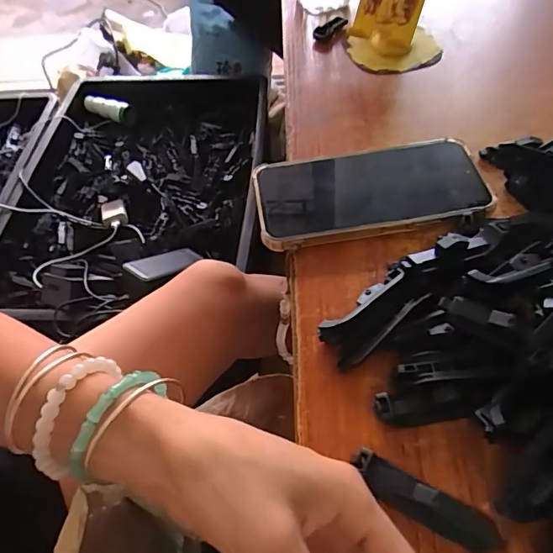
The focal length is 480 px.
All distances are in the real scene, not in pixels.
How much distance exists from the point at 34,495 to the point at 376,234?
310 millimetres

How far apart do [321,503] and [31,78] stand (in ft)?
5.964

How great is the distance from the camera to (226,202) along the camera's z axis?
2.800ft

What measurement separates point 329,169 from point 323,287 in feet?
0.349

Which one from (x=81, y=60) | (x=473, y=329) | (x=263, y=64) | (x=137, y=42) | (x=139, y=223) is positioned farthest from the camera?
(x=137, y=42)

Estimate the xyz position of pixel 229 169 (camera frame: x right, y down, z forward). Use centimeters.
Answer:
(-8.6, -19.8, 88.8)

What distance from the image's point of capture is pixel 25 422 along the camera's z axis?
0.247 metres

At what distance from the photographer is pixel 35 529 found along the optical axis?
345 millimetres

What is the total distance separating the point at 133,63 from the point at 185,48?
0.200m

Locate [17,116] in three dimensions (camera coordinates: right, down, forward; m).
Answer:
(-0.540, -0.334, 1.000)

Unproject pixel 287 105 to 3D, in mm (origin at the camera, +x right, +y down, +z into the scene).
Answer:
(11, -159, 445)

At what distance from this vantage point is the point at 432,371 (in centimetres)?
26.5

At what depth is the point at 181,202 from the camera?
0.856 metres

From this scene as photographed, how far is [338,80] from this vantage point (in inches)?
18.15

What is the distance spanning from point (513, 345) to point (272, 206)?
0.185 m

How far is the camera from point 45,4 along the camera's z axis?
2.022 m

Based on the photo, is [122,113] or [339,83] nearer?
[339,83]

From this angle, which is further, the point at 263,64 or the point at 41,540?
the point at 263,64

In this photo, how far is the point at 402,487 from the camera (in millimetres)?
236

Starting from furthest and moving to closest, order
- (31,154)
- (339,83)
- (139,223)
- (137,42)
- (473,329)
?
(137,42) → (31,154) → (139,223) → (339,83) → (473,329)

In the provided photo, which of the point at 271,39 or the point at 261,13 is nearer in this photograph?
the point at 261,13

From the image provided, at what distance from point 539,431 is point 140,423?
197mm

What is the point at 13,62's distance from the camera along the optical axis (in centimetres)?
165.6
